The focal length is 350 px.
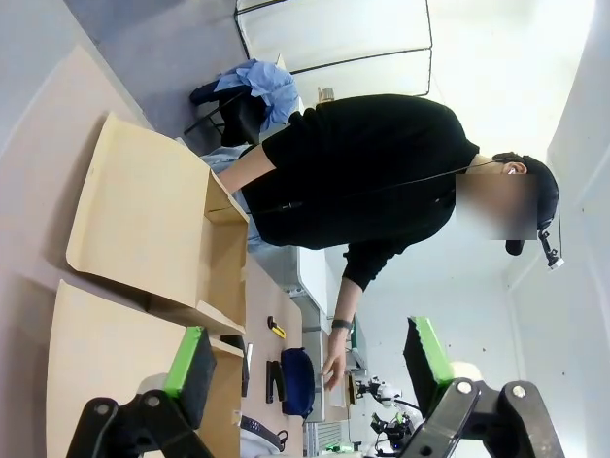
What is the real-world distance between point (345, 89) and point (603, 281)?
2759mm

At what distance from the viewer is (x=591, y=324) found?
5.946 feet

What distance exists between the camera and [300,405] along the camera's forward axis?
99.8cm

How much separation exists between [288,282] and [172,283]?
4.010 feet

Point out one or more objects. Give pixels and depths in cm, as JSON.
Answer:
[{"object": "boxes", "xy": [149, 222], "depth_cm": 43.1}]

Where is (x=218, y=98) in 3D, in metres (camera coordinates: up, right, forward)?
(0.837, -0.557, 2.112)

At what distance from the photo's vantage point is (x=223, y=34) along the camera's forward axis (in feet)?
8.72

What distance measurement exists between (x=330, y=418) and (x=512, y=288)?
8.101ft

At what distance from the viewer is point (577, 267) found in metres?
2.08

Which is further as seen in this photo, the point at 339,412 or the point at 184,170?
the point at 339,412

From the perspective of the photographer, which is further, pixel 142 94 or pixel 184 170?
pixel 142 94

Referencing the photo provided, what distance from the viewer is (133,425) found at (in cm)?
8.4

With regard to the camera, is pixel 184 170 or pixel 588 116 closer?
pixel 184 170

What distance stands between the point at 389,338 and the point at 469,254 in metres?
1.22

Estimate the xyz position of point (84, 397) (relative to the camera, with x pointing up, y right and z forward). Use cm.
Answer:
(-15.4, -20.5, 25.4)

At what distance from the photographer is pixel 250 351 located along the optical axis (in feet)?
2.62

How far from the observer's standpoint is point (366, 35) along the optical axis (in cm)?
276.3

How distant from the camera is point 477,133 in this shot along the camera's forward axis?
2992 mm
